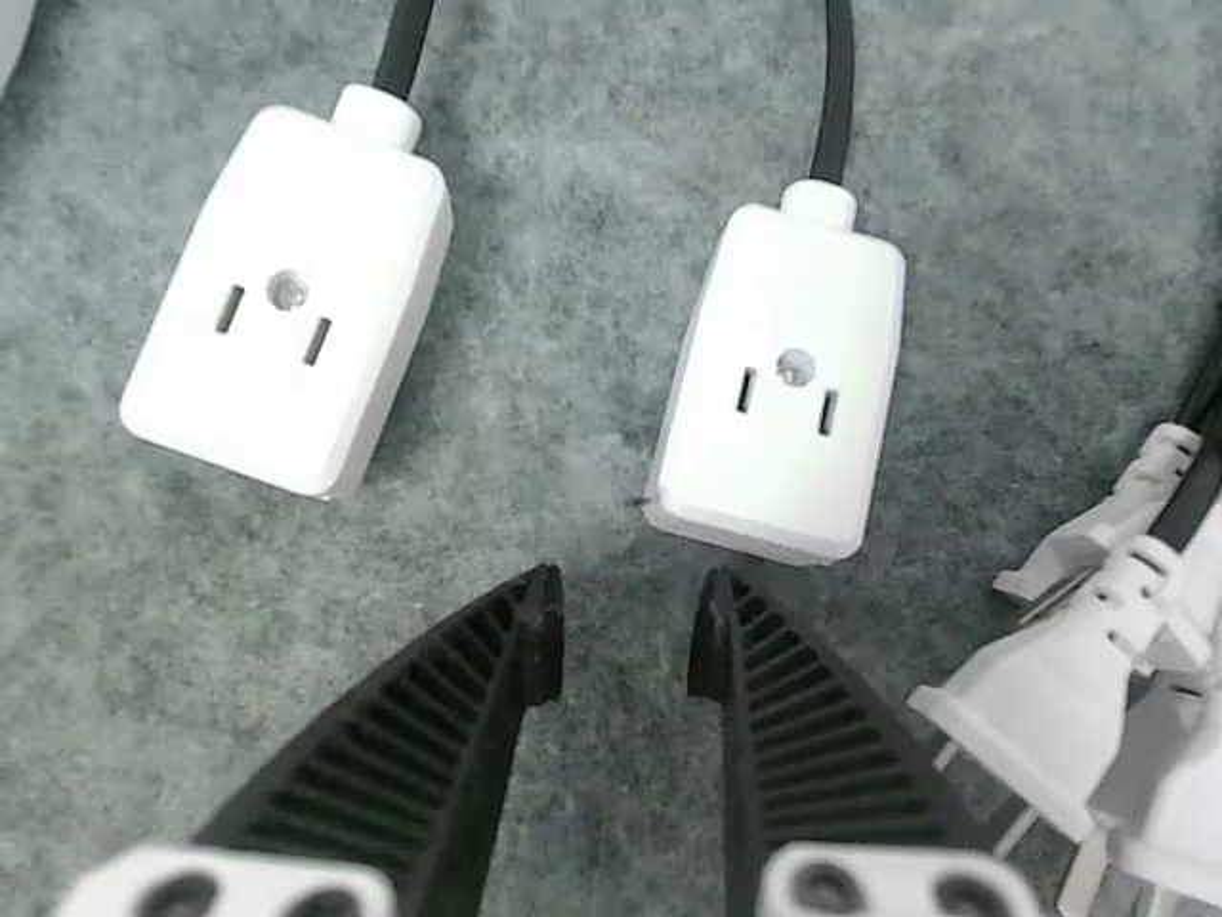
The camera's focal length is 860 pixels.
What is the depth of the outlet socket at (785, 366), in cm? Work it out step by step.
Real span: about 3.1 cm
Endpoints: (684, 340), (889, 393)
Span in the image = sqrt((889 - 684)^2 + (393 - 340)^2) = 212 px
Depth = focal length * real span / span in the image = 860 * 3.1 / 212 = 12.6 cm
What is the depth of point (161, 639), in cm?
13.1
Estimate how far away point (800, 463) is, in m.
0.12
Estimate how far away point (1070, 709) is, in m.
0.11
